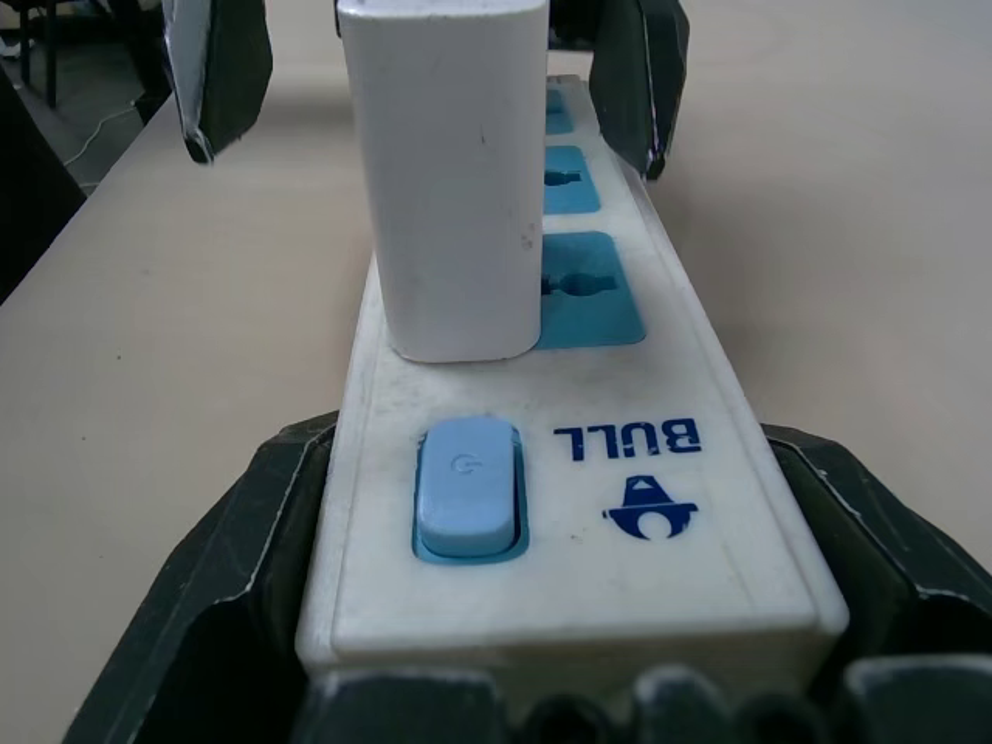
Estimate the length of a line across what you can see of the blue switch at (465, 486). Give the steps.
Actual size ≈ 1.1 cm
Edge pixels: (419, 488), (513, 485)
Size in the image = √((513 - 419)² + (488 - 485)²) = 94 px
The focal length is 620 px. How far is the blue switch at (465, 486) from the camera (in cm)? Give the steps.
Depth = focal length × actual size / size in the image = 620 × 1.1 / 94 = 7.3 cm
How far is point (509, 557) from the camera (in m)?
0.067
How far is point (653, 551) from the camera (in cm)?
6.6
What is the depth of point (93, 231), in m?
0.204
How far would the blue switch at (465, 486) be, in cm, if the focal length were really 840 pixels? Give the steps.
Depth = focal length × actual size / size in the image = 840 × 1.1 / 94 = 9.8 cm
